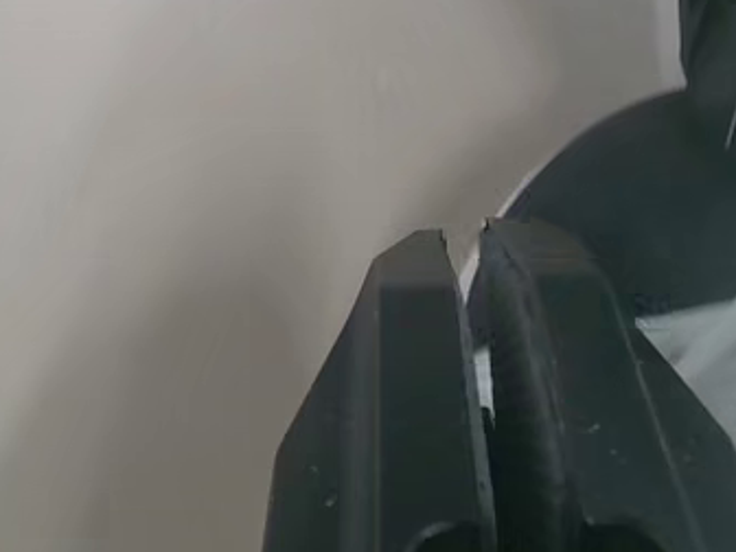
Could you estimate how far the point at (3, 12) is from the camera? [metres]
0.18 metres

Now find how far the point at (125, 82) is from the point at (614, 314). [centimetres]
13 centimetres

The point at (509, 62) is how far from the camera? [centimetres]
17 centimetres

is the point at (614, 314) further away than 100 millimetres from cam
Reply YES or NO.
NO

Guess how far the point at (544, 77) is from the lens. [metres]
0.17 metres

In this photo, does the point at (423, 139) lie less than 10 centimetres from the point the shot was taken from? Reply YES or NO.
NO

